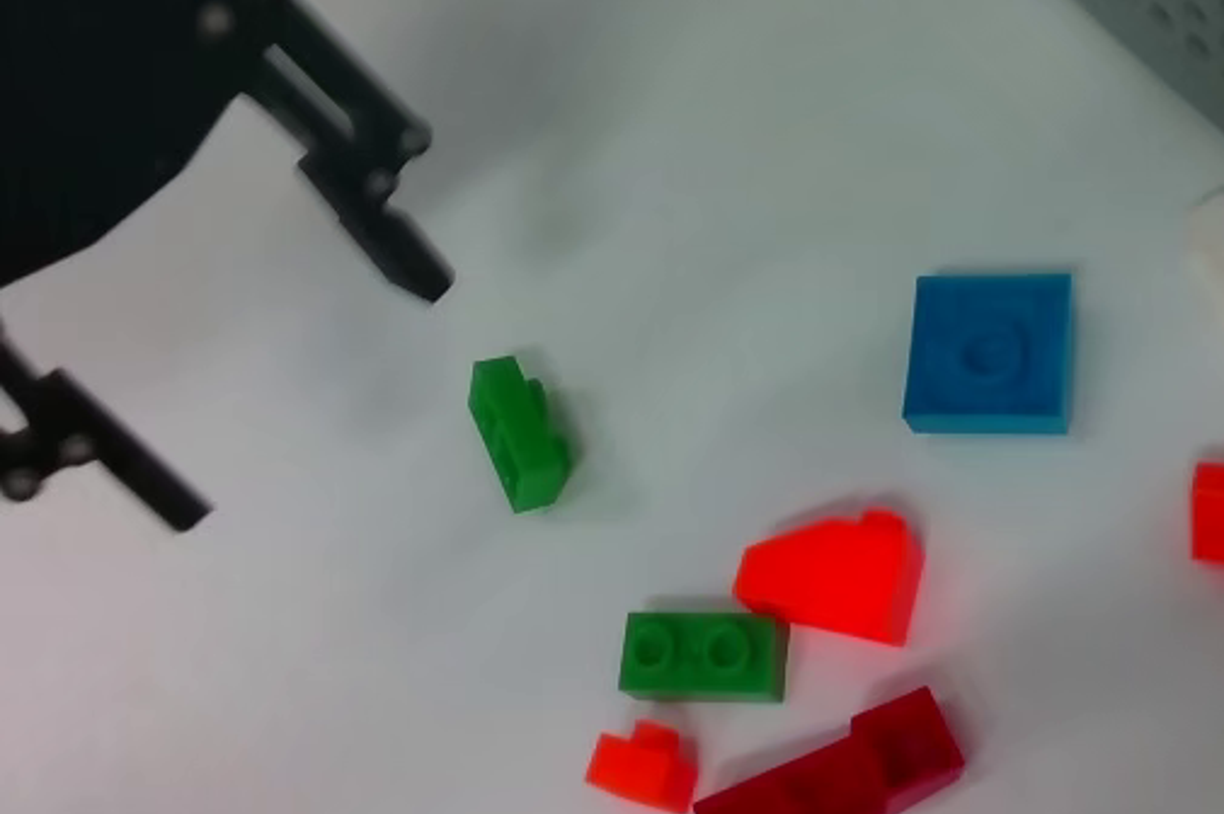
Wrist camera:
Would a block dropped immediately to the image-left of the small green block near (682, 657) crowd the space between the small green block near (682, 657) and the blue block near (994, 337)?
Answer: no
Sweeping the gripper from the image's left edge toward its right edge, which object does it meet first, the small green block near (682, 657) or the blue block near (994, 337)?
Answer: the small green block
